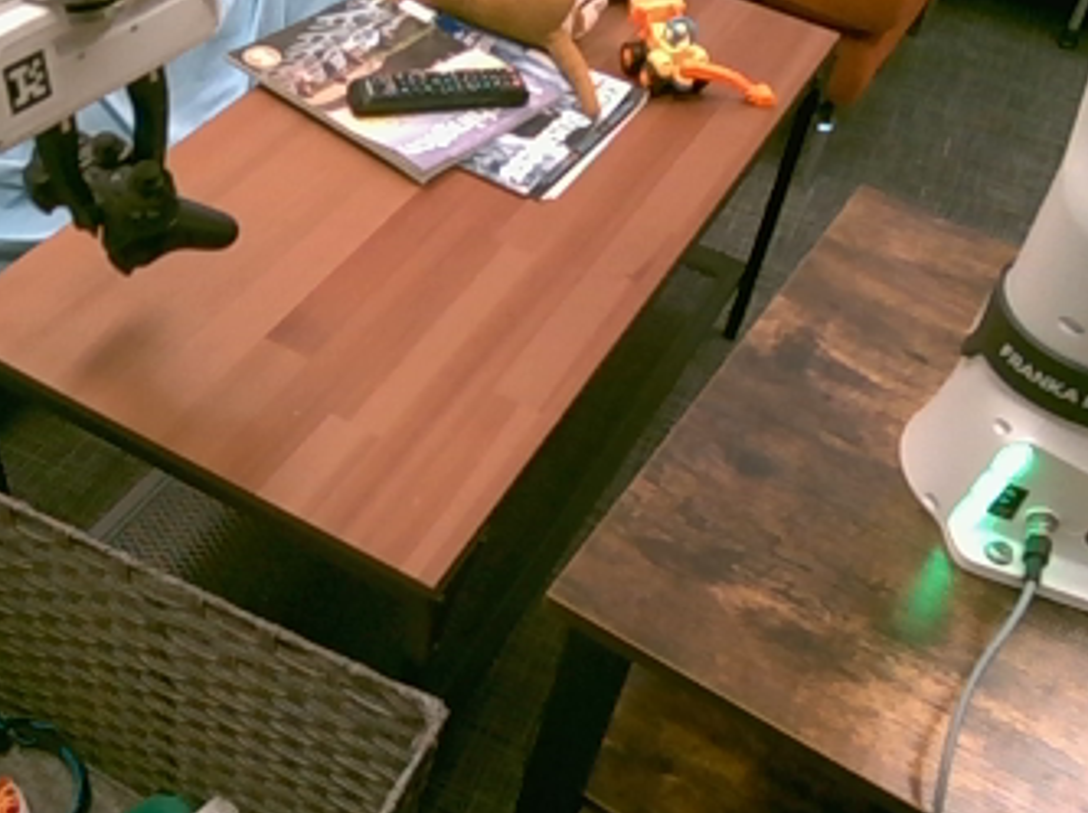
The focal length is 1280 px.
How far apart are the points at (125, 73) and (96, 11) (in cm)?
5.9
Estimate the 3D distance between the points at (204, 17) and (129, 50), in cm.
6.7
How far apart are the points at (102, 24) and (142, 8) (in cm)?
3.3
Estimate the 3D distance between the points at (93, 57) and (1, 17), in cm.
6.9
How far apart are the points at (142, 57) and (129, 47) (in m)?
0.014
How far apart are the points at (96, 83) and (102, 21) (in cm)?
3.9
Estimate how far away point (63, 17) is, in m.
0.774
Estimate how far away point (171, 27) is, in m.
0.847
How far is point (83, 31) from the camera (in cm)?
79.4
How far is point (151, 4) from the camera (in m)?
0.829
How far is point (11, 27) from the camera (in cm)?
74.8
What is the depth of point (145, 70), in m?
0.846
